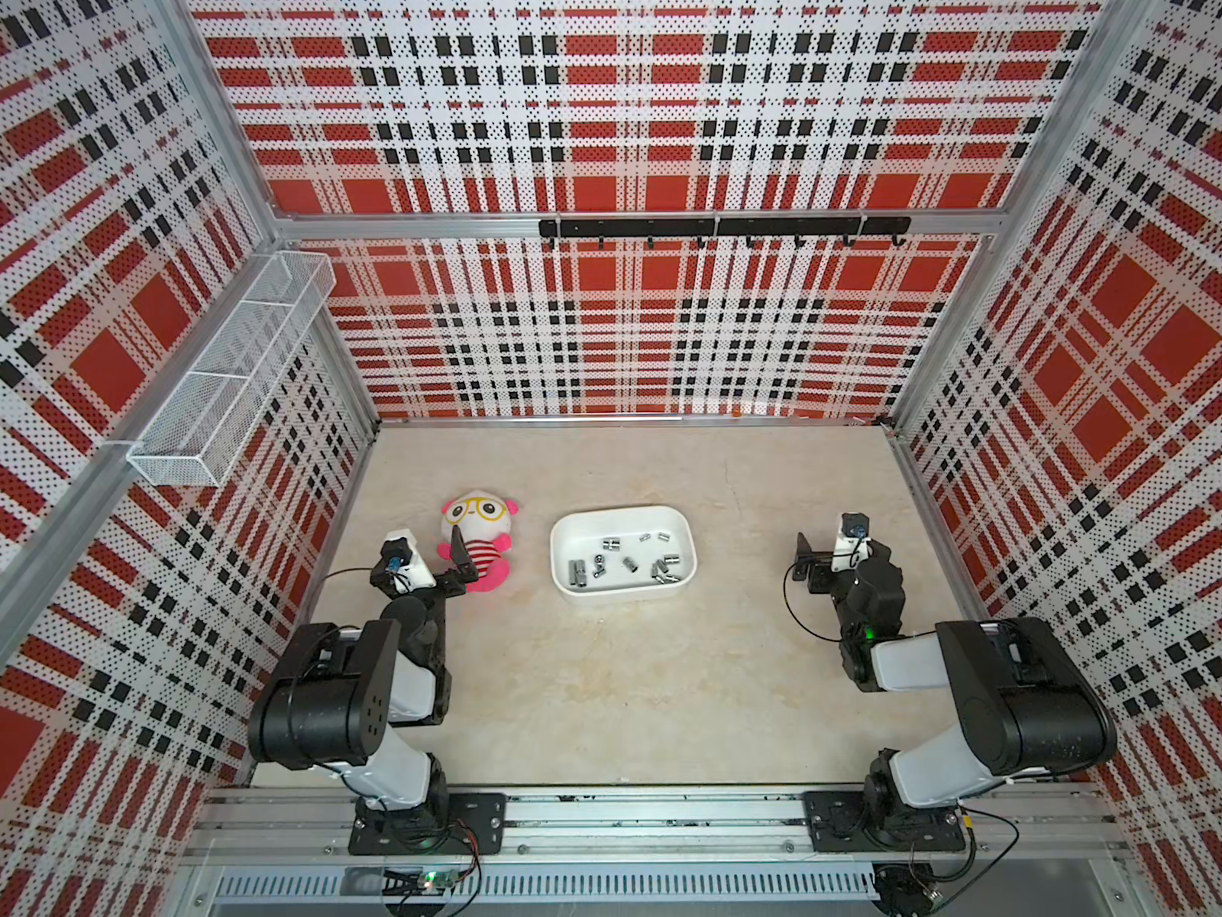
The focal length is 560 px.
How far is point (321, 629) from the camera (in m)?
0.532
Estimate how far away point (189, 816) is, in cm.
74.3
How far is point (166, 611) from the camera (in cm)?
70.4
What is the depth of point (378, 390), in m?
1.221
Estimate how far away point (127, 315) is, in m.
0.655
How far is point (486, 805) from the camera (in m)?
0.765
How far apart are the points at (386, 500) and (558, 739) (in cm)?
57.0
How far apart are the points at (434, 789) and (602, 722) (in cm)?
26.5
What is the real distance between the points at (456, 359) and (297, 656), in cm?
78.0
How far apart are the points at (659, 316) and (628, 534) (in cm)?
42.8
